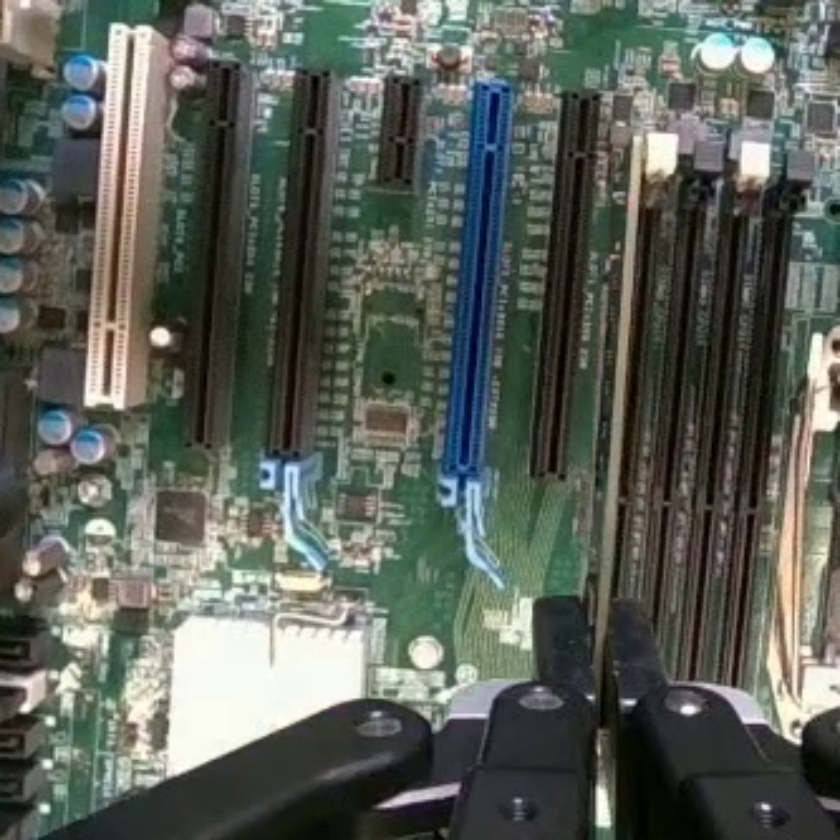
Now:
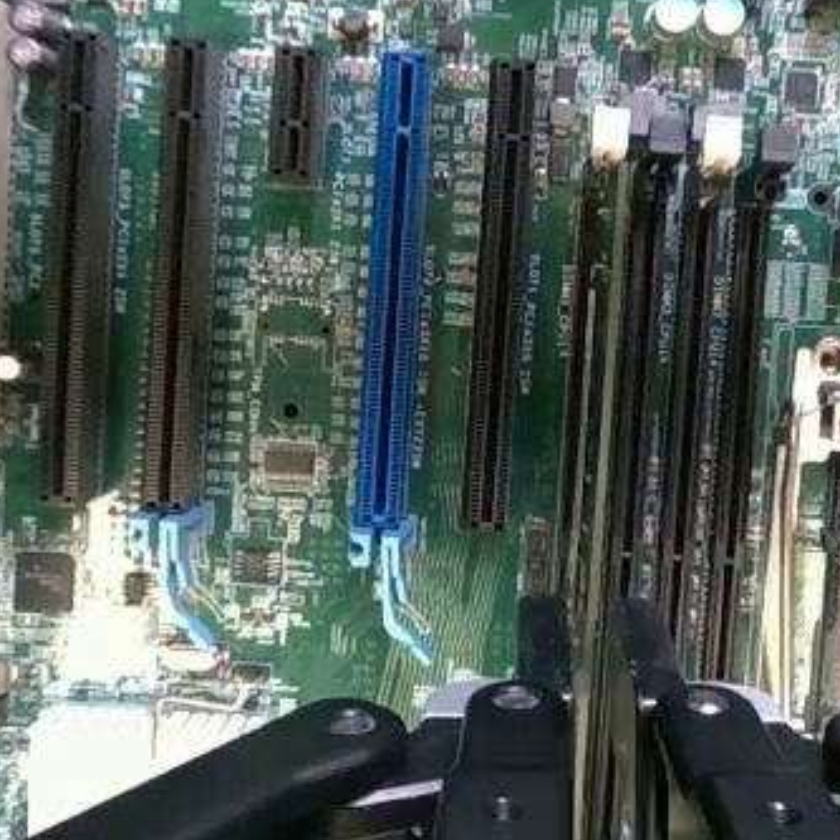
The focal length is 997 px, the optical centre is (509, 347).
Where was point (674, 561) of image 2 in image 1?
[706, 510]
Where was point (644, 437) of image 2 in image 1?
[682, 406]
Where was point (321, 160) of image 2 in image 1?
[418, 170]
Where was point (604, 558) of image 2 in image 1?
[647, 506]
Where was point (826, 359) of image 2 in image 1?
[836, 344]
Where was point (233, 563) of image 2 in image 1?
[337, 504]
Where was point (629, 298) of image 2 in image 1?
[672, 290]
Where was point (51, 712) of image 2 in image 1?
[184, 624]
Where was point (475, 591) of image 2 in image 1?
[539, 531]
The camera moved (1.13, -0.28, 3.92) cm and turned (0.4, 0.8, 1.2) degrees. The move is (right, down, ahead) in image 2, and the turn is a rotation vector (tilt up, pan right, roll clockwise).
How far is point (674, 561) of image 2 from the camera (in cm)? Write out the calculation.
Same point in image 1: (706, 510)
Lens distortion: small
Without the rotation = (706, 510) rotated by (-0.4, -0.8, -1.2) degrees = (695, 513)
Parallax in y = 513 − 561 = -48 px
Pixels from centre = 513 − 347 = 166 px
Depth = (focal length × move down − pixels from centre × move ahead) / parallax = (997 × (-0.28) − 166 × 3.92) / (-48) = (-279.16 − 650.72) / (-48) = -929.88 / (-48) = 19.4 cm
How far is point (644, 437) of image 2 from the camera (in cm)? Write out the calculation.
Same point in image 1: (682, 406)
Lens distortion: small
Without the rotation = (682, 406) rotated by (-0.4, -0.8, -1.2) degrees = (669, 409)
Parallax in y = 409 − 437 = -28 px
Pixels from centre = 409 − 347 = 62 px
Depth = (focal length × move down − pixels from centre × move ahead) / parallax = (997 × (-0.28) − 62 × 3.92) / (-28) = (-279.16 − 243.04) / (-28) = -522.2 / (-28) = 18.7 cm
